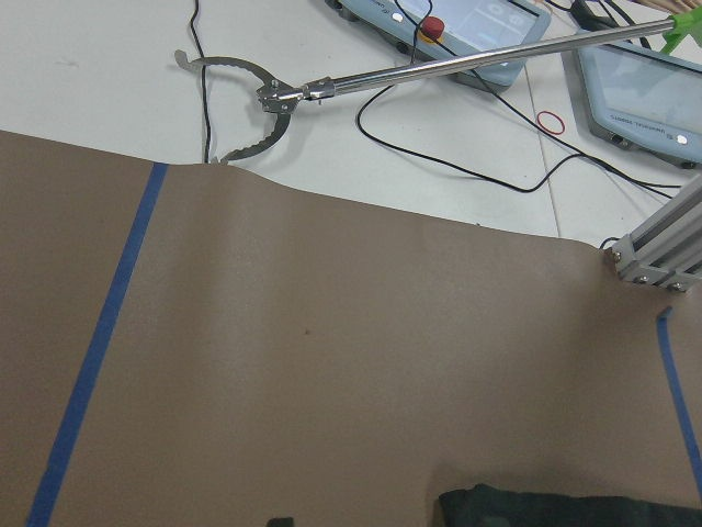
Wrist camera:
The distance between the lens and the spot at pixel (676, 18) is 74 cm.
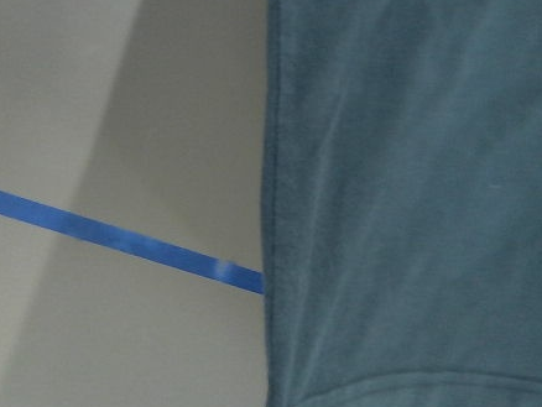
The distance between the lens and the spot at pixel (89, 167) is 26 cm.
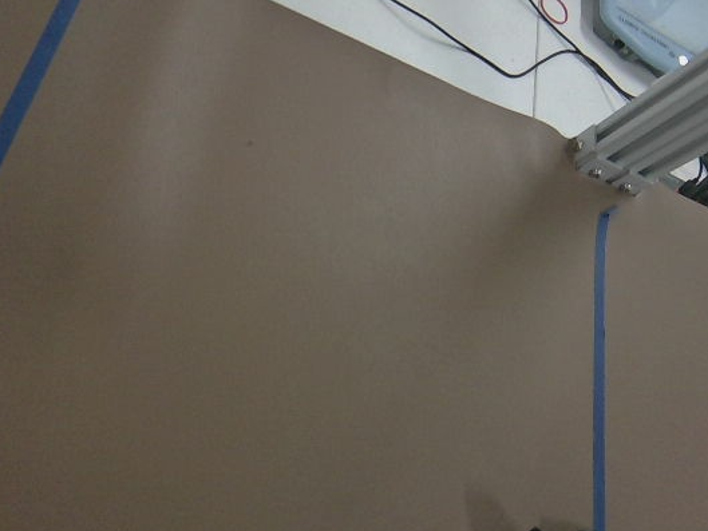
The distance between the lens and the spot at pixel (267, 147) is 39 cm.
